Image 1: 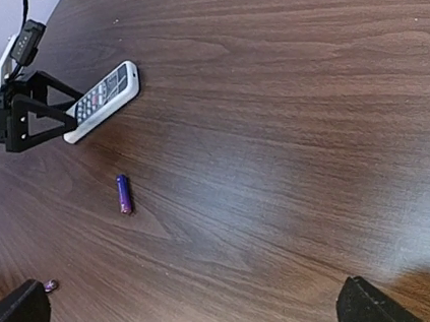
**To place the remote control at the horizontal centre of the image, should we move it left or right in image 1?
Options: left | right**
right

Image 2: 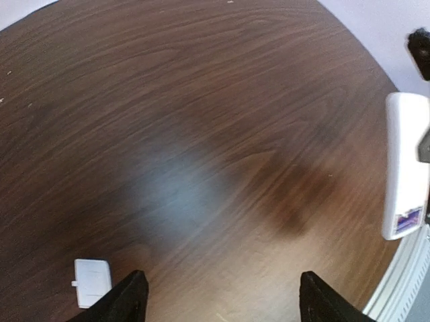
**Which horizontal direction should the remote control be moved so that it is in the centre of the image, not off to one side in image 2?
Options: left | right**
left

